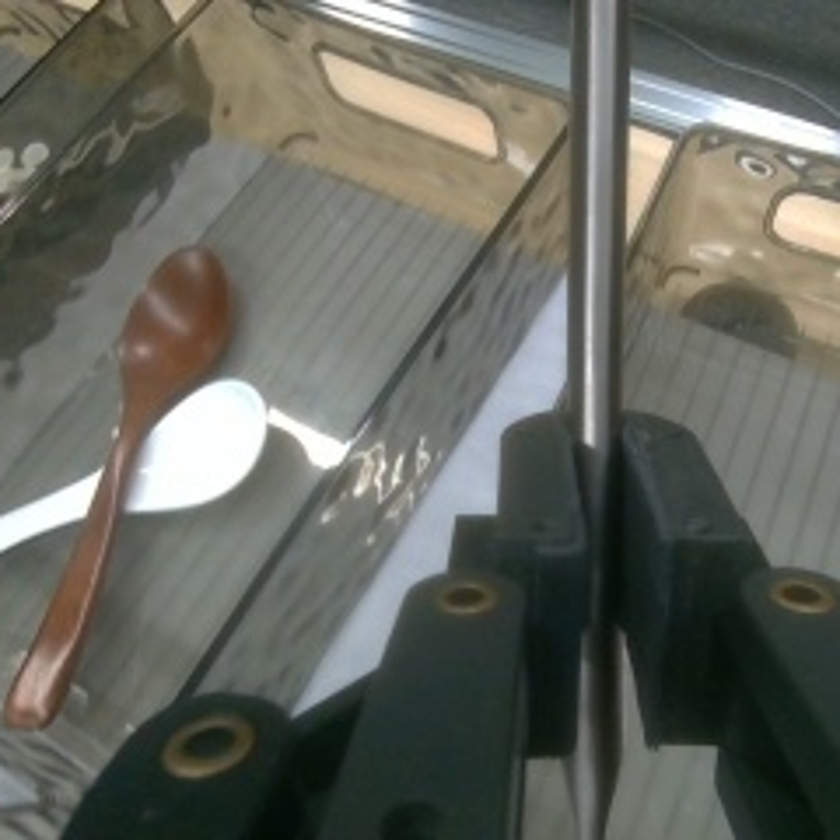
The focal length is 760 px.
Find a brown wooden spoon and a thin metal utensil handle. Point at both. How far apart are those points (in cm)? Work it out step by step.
Brown wooden spoon: at (176, 327), depth ~ 29.0 cm
Thin metal utensil handle: at (600, 96), depth ~ 8.6 cm
Offset across the image ~ 14.1 cm
Depth offset = 29.0 - 8.6 = 20.4 cm
Total distance = sqrt(offset across the image**2 + depth offset**2) = sqrt(14.1**2 + 20.4**2) = 24.8 cm
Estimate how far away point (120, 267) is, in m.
0.308
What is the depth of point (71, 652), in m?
0.241
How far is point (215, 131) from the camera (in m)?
0.322
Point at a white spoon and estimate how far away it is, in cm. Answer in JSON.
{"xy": [197, 456], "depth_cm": 26.9}
